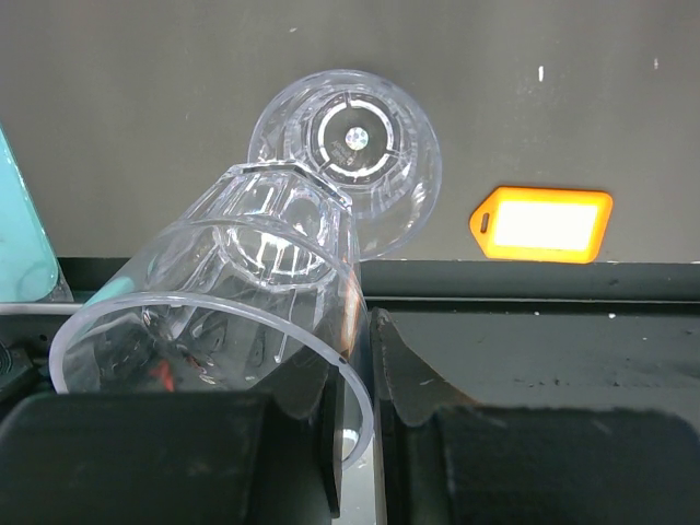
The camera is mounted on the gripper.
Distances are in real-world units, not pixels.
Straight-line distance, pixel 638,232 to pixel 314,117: 222 millimeters.
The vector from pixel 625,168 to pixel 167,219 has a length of 300 millimeters.
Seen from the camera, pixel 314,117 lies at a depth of 258 millimeters.
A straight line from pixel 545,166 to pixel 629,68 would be 67 millimeters long.
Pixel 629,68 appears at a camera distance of 236 millimeters.
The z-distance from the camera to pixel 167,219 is 296 millimeters.
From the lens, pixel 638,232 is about 278 millimeters away.
